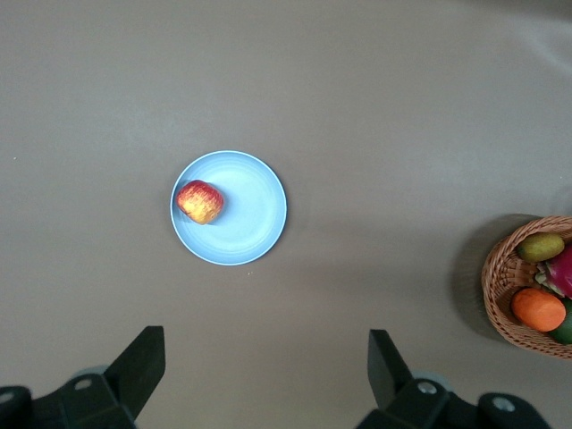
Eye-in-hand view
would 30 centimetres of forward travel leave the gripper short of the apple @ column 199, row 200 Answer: yes
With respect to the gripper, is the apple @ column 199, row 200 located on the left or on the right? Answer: left
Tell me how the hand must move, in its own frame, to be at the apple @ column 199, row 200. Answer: 13.1 centimetres to the left, 5.6 centimetres up, 38.9 centimetres forward
